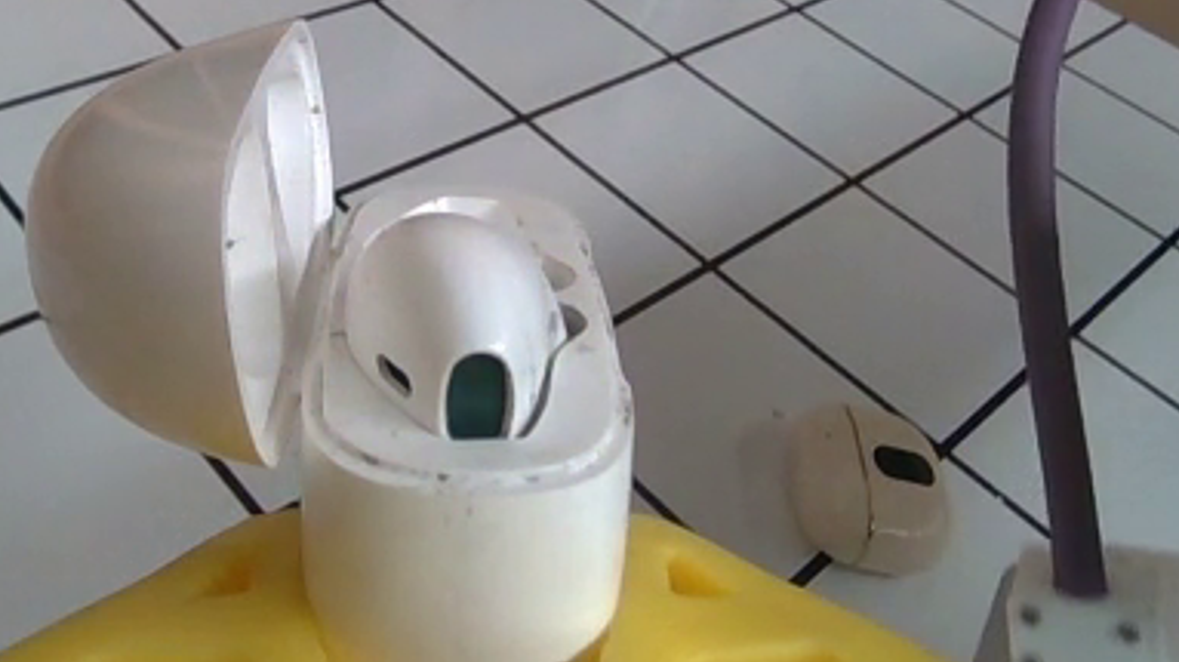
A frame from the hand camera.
Where should a robot be, right or left of the small white charging case @ (247, 321), to push it away from the side edge of the picture it's nearest?
A) right
B) left
B) left
If the photo were flipped vertically, which side would the lid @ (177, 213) be on, right or left?
A) left
B) right
A) left
